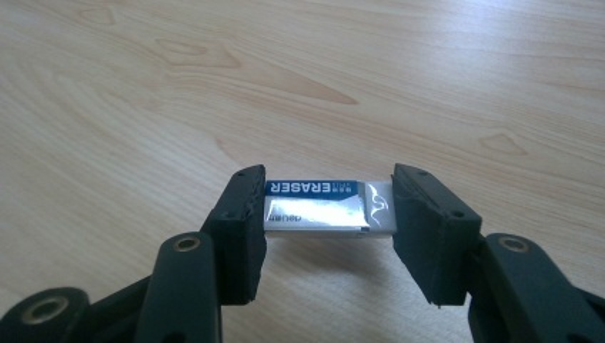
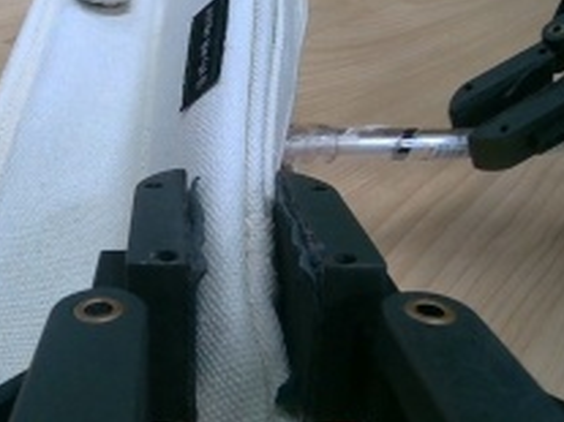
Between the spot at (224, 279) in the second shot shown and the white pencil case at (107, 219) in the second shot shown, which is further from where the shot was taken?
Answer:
the white pencil case at (107, 219) in the second shot shown
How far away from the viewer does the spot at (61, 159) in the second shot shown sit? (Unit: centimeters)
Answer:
19.7 cm
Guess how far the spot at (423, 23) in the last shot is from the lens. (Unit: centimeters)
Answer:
40.5 cm
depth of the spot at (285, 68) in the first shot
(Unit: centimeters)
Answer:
17.9 cm
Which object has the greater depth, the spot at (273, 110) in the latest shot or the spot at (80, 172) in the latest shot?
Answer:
the spot at (80, 172) in the latest shot
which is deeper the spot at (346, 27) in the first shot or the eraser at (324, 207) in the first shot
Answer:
the spot at (346, 27) in the first shot
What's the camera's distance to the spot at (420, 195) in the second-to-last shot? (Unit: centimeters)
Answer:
8.0 cm
